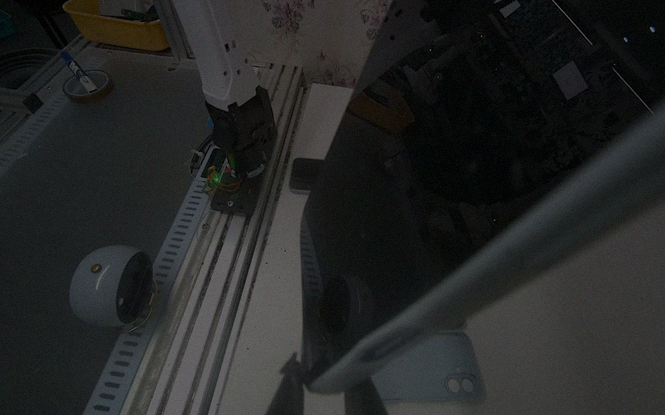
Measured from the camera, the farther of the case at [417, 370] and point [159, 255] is point [159, 255].
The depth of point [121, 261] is 12.3 in.
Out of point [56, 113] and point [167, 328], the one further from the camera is point [56, 113].
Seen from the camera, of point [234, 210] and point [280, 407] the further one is point [234, 210].
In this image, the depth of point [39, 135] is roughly 20.6 in.
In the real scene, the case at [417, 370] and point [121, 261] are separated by 14.9 in, point to point.
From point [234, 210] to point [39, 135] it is 16.7 in.
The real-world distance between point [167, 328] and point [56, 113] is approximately 20.1 in.
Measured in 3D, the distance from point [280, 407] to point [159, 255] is 16.9 in.
